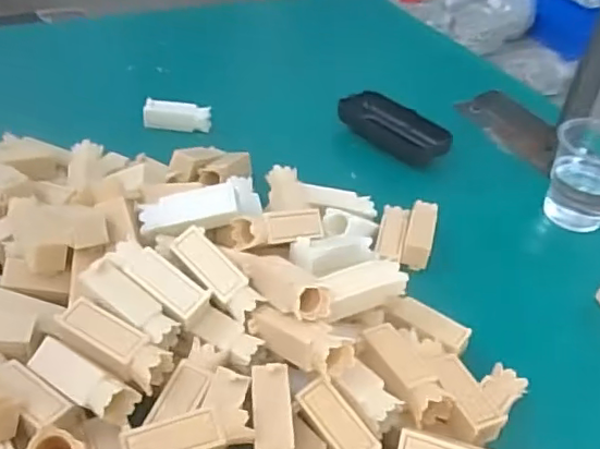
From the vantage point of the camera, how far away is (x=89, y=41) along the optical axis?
124.5 cm

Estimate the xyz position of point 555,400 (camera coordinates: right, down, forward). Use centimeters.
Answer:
(15.7, 10.9, 39.2)

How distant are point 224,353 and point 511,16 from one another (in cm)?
272.2

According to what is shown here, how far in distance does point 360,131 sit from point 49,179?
29.0cm

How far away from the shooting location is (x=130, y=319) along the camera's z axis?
332 millimetres

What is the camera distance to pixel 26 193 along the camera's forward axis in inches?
16.46

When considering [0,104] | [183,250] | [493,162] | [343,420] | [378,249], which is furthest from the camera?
[0,104]

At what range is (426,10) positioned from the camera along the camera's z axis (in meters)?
2.55

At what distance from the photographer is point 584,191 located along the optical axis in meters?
0.53

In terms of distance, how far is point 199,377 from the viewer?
0.33m

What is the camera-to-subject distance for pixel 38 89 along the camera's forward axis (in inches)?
47.57

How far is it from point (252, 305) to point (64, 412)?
0.366 ft

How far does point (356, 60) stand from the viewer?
2.941 feet

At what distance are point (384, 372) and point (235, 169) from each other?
0.725 feet

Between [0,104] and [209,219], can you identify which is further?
[0,104]

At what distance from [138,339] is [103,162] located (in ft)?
0.69

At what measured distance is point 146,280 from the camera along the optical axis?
344mm

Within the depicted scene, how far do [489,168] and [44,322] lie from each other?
413mm

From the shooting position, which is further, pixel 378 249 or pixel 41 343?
pixel 378 249

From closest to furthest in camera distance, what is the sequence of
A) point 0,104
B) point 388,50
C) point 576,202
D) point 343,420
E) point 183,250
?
point 343,420 < point 183,250 < point 576,202 < point 388,50 < point 0,104

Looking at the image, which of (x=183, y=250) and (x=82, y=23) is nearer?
(x=183, y=250)

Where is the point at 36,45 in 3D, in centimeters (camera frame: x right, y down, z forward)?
(-50.4, -34.2, 119.3)

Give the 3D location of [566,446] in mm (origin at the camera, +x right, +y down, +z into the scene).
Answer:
(154, 128, 367)
